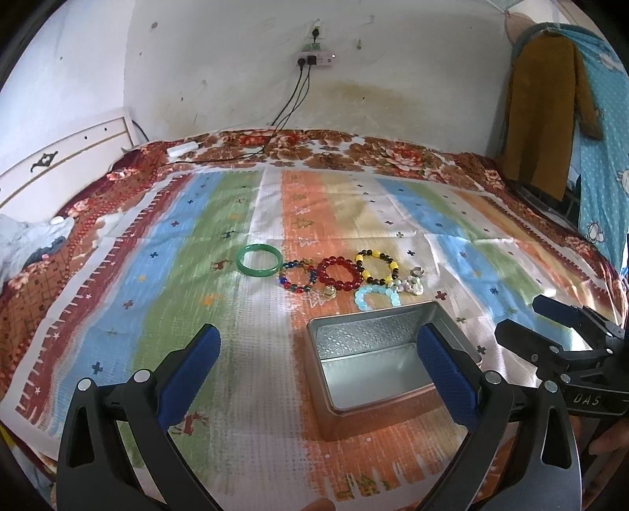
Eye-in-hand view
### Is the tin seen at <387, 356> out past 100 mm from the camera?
Yes

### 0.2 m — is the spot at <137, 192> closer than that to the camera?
No

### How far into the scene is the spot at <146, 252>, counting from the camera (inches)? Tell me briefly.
From the viewpoint of this photo, the spot at <146, 252> is 14.3 in away.

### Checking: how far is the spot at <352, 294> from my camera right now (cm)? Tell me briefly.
From the viewpoint of this photo, the spot at <352, 294> is 34.5 cm away.

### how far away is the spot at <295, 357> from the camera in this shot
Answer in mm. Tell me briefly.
Along the camera's viewing axis, the spot at <295, 357> is 246 mm out.

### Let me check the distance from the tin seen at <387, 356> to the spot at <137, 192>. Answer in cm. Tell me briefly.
Between the tin seen at <387, 356> and the spot at <137, 192>, the distance is 77.9 cm.

